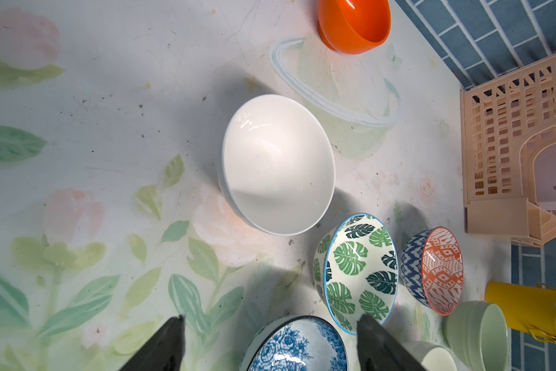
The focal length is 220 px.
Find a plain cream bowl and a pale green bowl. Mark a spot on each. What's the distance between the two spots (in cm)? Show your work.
Plain cream bowl: pixel (275, 171), depth ≈ 25.4 cm
Pale green bowl: pixel (475, 329), depth ≈ 36.2 cm
Gap in the image plane ≈ 40.0 cm
Depth gap = 36.2 − 25.4 = 10.8 cm
Distance = √(gap in the image plane² + depth gap²) = √(40.0² + 10.8²) = 41.4 cm
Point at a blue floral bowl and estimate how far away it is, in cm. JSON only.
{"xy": [298, 347], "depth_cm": 24.4}
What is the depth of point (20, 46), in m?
0.168
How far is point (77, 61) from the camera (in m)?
0.185
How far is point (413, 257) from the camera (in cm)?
31.7
